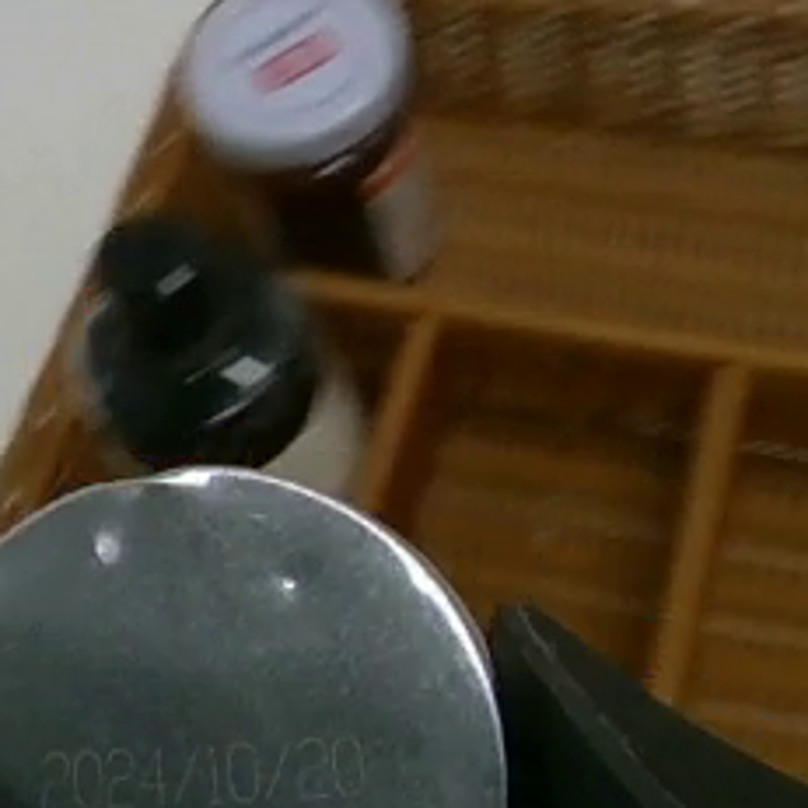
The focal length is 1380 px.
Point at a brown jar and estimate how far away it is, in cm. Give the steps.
Position in the image: (302, 54)
Endpoints: (205, 145), (412, 115)
Apparent size = √((412 − 205)² + (145 − 115)²) = 209 px
Real size ≈ 5.9 cm
Depth = focal length × real size / apparent size = 1380 × 5.9 / 209 = 39.0 cm
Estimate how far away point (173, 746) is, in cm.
12.2
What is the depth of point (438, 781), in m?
0.12
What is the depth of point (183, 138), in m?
0.44
